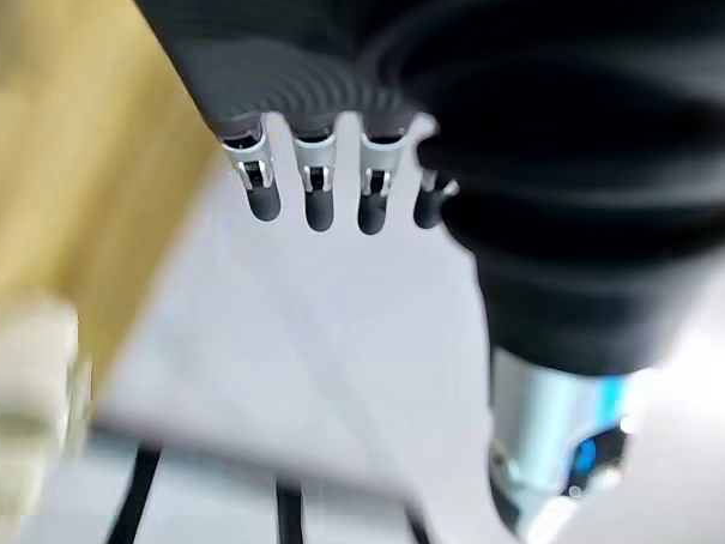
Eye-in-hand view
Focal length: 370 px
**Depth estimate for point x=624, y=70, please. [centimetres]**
Around 3.6 cm

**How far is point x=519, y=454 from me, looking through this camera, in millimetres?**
Around 65 mm

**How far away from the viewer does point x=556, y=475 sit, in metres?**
Around 0.066 m

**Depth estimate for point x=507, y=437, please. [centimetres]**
Around 6.6 cm

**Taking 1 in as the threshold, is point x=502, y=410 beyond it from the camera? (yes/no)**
Yes

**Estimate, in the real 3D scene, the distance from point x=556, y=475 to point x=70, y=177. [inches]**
Around 13.0 in

